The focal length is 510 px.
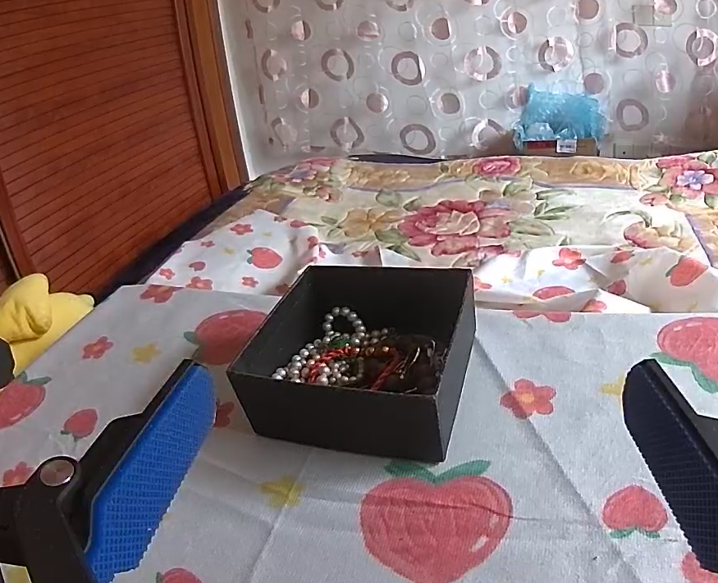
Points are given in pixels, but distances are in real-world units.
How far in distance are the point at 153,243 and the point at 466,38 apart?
1.46 meters

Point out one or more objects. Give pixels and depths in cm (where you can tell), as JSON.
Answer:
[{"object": "pearl strand", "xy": [315, 358]}, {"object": "wooden wardrobe", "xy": [11, 2], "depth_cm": 70.7}]

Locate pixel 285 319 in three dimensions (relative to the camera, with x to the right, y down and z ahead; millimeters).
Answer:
(-52, 20, 358)

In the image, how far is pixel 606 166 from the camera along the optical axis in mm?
1232

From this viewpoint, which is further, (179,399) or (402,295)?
(402,295)

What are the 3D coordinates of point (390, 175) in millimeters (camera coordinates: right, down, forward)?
(89, -340, 1452)

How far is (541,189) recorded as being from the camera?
1226 mm

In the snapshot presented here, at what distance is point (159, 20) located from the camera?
1.13m

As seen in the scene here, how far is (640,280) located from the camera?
758 mm

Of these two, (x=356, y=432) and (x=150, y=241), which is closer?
(x=356, y=432)

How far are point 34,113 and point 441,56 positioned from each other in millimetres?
1604

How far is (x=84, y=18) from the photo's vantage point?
899mm

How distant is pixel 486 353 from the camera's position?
35.2cm

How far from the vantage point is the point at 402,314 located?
37.5 cm

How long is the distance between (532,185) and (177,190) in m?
0.96

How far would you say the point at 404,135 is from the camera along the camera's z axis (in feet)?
7.05

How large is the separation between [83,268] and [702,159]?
158.6cm
